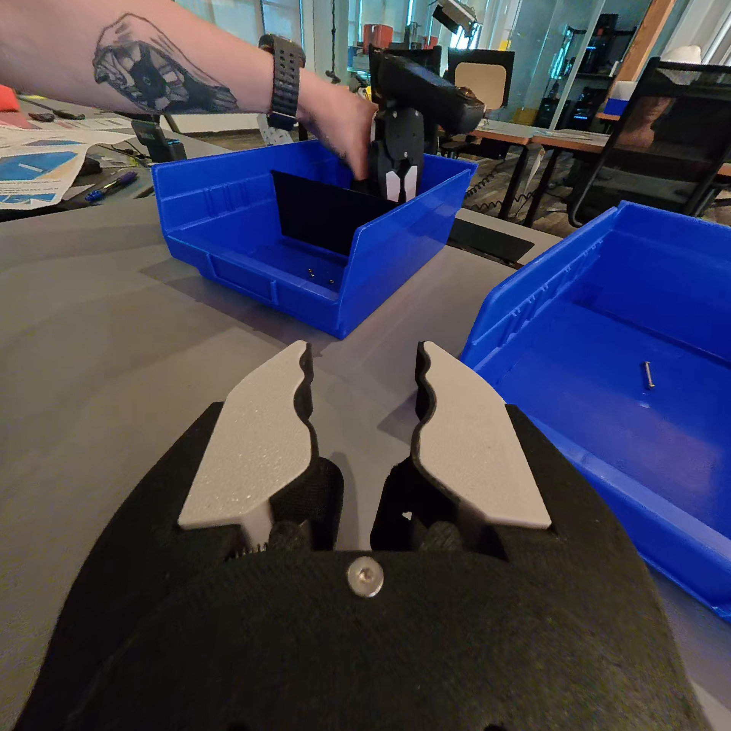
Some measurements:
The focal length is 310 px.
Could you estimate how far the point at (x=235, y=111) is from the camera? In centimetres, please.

31.7

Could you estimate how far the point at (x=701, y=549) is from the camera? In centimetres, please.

12.2

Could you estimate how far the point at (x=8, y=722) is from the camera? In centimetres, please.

11.0

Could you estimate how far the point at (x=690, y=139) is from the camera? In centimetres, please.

132.1

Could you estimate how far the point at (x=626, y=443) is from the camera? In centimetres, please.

21.7

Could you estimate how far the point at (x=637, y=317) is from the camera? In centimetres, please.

32.2

